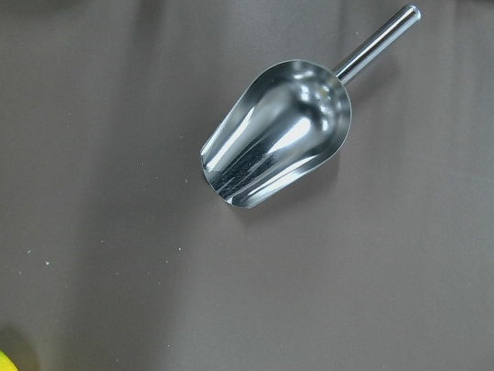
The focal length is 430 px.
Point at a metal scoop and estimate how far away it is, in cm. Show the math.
Location: (288, 124)
Edge pixels: (280, 63), (347, 131)
Span in pixels = sqrt((347 - 280)**2 + (131 - 63)**2) = 95 px
Real span ~ 8.4 cm
Depth = focal length * real span / span in pixels = 430 * 8.4 / 95 = 38.0 cm
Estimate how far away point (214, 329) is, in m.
0.39
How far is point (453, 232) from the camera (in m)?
0.41
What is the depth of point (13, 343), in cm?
37.3
